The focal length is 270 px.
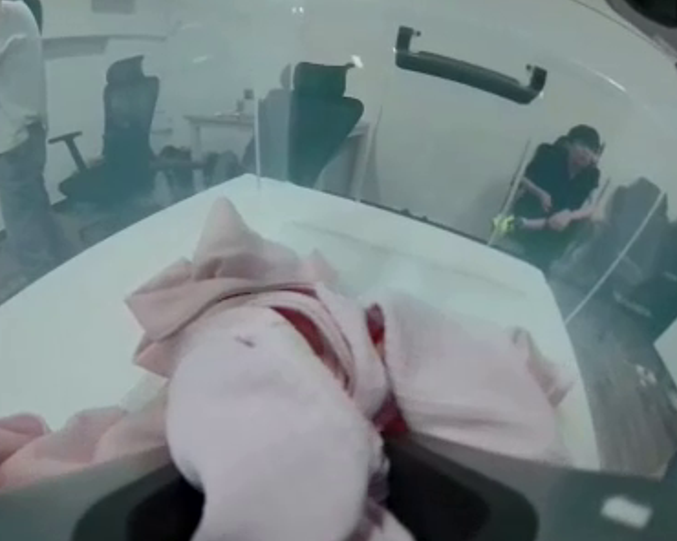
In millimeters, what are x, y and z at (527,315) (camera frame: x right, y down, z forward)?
(255, 55, 336)

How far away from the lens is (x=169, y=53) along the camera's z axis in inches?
13.42

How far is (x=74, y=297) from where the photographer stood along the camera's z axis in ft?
0.695

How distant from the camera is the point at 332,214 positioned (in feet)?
1.482

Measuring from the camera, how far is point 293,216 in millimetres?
426

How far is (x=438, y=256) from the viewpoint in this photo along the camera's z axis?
1.319ft

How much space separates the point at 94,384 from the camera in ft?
0.502

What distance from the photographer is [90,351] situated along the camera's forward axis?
0.172m

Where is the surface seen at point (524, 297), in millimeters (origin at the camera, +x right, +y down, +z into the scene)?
(268, 33, 365)

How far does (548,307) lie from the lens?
0.358m

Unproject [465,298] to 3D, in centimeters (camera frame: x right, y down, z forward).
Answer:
(16.1, 3.4, 33.6)

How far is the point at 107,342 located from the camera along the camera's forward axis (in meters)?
0.184
